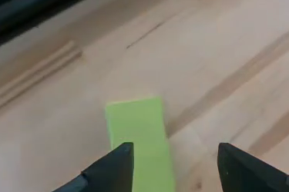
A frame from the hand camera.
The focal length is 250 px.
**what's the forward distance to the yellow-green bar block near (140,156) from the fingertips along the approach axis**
2.1 cm or so.

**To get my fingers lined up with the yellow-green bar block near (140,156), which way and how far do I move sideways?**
It's 1.9 cm to the left.

